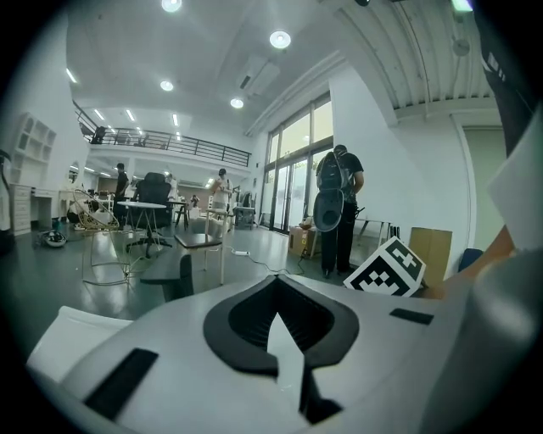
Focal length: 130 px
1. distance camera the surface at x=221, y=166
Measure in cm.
522 cm
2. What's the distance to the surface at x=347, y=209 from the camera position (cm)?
135 cm
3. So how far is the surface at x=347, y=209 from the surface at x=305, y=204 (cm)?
209 cm
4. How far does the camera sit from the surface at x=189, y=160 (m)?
4.48 m
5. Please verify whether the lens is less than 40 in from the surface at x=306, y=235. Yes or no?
No
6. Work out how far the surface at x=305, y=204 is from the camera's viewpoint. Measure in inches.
135 in
